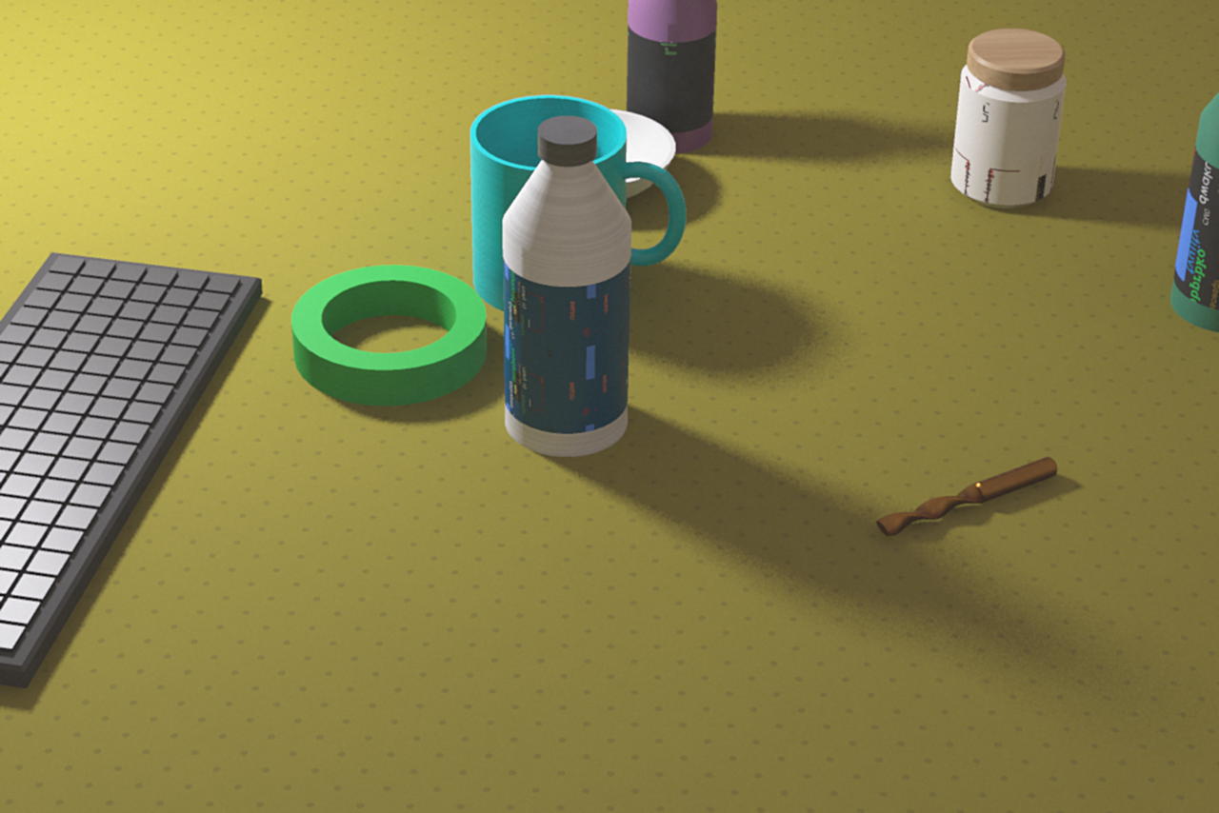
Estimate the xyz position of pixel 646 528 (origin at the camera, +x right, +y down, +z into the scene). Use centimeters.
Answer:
(1.9, 6.3, 130.6)

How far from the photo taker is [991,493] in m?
1.323

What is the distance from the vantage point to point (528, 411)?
1.349m

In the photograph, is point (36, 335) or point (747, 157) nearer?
point (36, 335)

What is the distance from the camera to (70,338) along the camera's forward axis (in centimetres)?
141.5

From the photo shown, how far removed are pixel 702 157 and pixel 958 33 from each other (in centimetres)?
26.0

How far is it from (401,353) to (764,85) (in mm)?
429

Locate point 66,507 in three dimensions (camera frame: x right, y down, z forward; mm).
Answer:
(-276, 51, 1286)

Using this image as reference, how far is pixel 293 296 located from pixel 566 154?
27.5 centimetres

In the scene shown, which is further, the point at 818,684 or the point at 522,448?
the point at 522,448

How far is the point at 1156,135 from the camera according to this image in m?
1.661

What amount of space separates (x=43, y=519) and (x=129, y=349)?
0.528ft

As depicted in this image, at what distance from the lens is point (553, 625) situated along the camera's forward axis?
4.073 ft

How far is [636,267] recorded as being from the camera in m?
1.517

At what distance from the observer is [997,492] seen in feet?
4.348

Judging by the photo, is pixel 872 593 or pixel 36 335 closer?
pixel 872 593

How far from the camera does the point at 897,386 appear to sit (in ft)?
4.646
